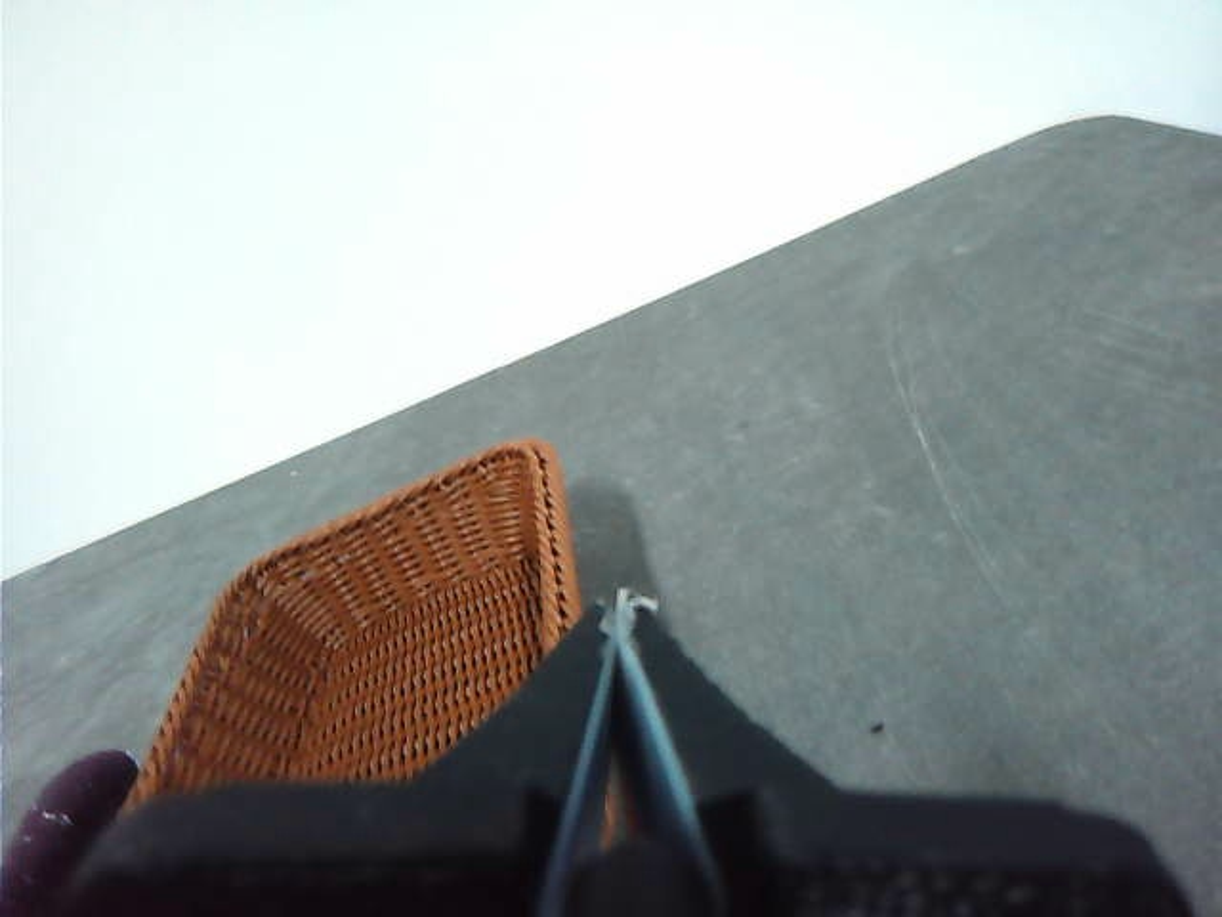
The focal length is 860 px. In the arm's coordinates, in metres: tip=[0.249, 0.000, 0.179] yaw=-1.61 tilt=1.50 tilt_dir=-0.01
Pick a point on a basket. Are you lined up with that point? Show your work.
Basket: at (380, 633)
Going straight down, the gripper lands: below the image
Gap right in the image ≈ -0.194 m
Gap up in the image ≈ 0.261 m
Image right, in the arm's axes = (cos(yaw), sin(yaw)) = (cos(-1.61), sin(-1.61)) = (-0.039, -0.999)
Image up, in the arm's axes = (-sin(yaw), cos(yaw)) = (0.999, -0.039)
Move = gap right × image right + gap up × image up = -0.194 × (-0.039, -0.999) + 0.261 × (0.999, -0.039) = (0.268, 0.184) m
Target = tip + move = (0.249, 0.000) + (0.268, 0.184) = (0.517, 0.184) m
Length of the move = √(0.268² + 0.184²) = 0.325 m
Lined up (within 0.02 m)? 0.325 ≥ 0.02, so no
